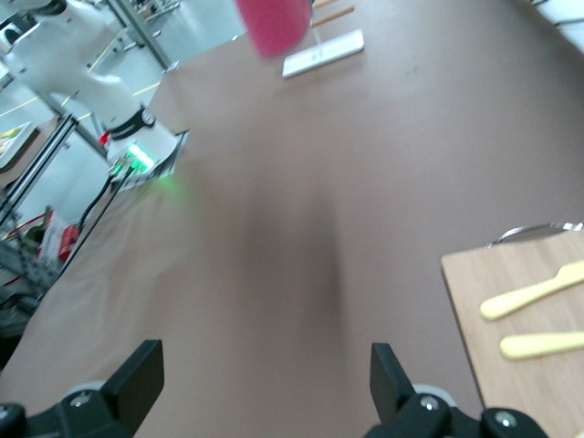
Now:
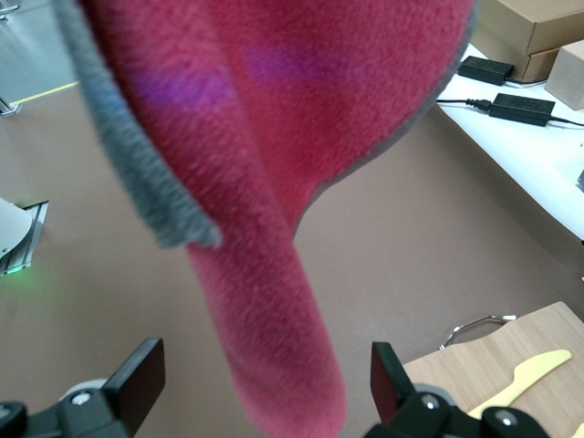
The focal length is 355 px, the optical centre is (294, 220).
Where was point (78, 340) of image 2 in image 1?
[197, 222]
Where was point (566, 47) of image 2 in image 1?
out of view
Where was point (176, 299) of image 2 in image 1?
[268, 198]
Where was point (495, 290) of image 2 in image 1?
[564, 203]
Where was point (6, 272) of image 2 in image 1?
[158, 177]
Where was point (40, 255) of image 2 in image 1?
[180, 166]
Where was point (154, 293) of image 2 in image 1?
[253, 193]
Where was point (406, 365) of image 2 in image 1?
[448, 255]
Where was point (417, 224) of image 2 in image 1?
[495, 143]
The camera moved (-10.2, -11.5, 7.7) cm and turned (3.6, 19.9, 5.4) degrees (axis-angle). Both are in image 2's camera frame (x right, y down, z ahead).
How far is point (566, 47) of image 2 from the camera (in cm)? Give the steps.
In image 1: out of view, so can't triangulate
Estimated depth ≈ 68.4 cm
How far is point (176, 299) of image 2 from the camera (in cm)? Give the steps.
In image 1: (268, 198)
Lens distortion: small
With the camera's turn undone = (268, 198) rotated by (-3.6, -19.9, -5.4) degrees = (134, 229)
Disparity in y = 229 - 299 = -70 px
Pixels from centre = 229 - 220 = 9 px
Depth = (focal length · move down - pixels from centre · move ahead) / disparity = (355 · (-11.5) - 9 · 7.7) / (-70) = (-4082.5 - 69.3) / (-70) = -4151.8 / (-70) = 59.3 cm
